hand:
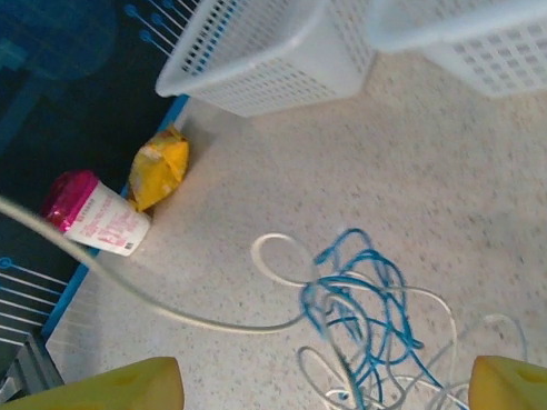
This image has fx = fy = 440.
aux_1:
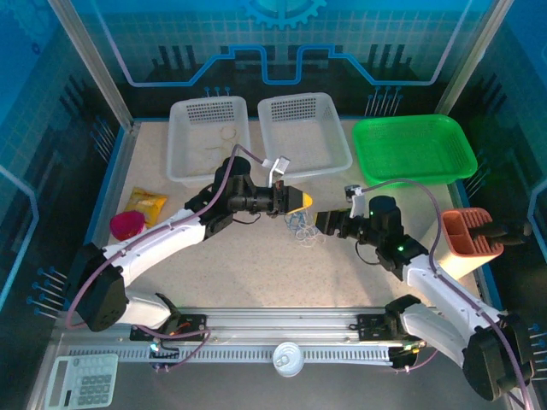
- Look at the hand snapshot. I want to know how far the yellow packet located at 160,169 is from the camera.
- 0.563 m
